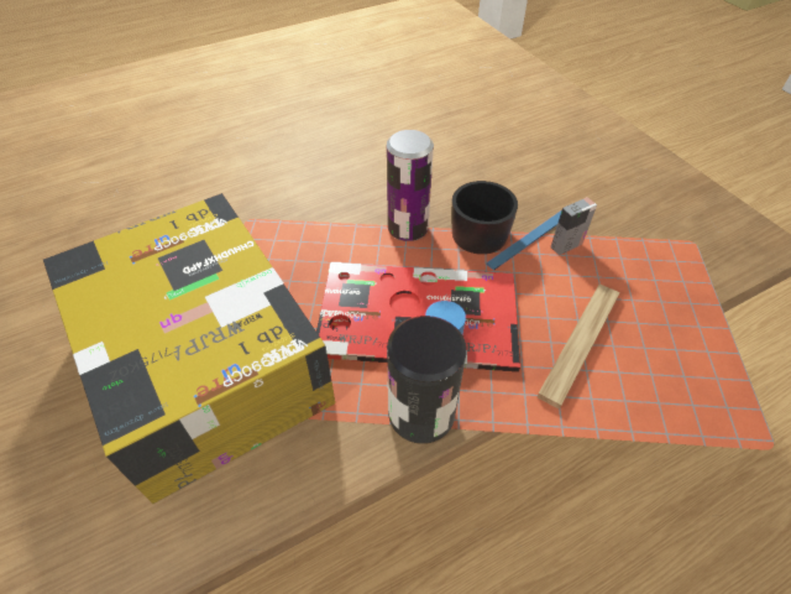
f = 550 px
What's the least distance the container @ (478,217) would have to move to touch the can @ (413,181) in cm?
2.6
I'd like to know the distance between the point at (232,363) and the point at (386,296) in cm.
21.9
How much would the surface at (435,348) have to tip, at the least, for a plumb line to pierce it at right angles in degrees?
0
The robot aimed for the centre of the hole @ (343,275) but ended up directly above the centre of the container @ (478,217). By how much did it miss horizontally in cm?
18.8
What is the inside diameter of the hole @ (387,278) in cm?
1.8
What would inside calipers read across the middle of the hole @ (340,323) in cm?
2.4
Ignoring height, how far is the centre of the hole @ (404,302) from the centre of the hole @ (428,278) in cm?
4.6
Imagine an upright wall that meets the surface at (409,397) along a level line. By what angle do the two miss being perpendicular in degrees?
90
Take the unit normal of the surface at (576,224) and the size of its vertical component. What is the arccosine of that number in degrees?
90
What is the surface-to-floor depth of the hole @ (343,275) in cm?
0.6
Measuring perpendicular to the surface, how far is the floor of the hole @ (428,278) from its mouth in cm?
0.6
